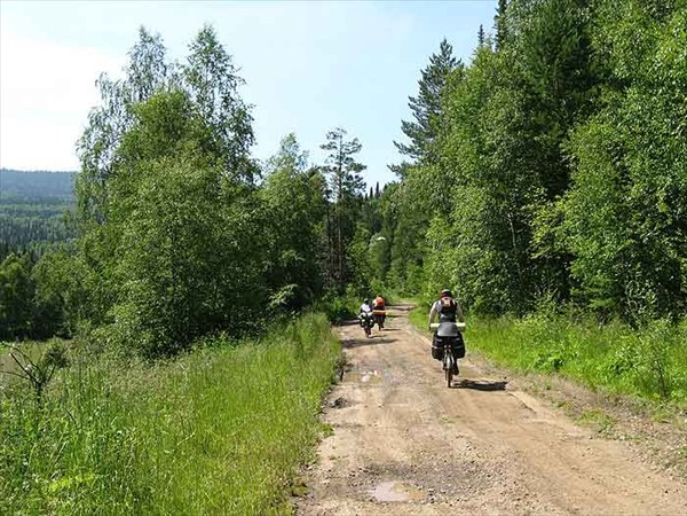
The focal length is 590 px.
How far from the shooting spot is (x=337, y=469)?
720cm

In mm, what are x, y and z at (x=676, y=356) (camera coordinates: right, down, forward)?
(5820, 1713, 10344)

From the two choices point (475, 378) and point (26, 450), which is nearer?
point (26, 450)

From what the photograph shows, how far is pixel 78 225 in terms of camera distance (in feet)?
113

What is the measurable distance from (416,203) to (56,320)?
5697 centimetres

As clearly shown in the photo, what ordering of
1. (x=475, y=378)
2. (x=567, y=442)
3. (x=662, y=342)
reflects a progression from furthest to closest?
(x=475, y=378)
(x=662, y=342)
(x=567, y=442)

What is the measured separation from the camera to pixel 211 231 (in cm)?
2225

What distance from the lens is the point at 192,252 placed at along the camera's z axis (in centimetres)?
2159

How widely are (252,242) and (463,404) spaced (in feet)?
53.1

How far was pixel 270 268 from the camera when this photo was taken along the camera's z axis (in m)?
36.5

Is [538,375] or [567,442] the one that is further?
[538,375]

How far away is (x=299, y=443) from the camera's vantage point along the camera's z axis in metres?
8.09

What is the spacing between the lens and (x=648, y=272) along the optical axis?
17469 millimetres

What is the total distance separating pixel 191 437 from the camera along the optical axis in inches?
305

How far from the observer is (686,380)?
9.45 m

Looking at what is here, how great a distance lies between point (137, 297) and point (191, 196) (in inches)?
165

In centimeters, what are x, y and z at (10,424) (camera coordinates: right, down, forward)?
(-392, 196, 696)

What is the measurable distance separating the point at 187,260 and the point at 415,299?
50.6 meters

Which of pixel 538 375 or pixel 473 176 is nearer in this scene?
pixel 538 375

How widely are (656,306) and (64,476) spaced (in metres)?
15.4

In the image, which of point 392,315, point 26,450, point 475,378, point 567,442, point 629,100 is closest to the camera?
point 26,450

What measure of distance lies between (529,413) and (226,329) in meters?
14.7

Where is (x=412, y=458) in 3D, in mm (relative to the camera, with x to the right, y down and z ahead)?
(887, 2557, 7566)
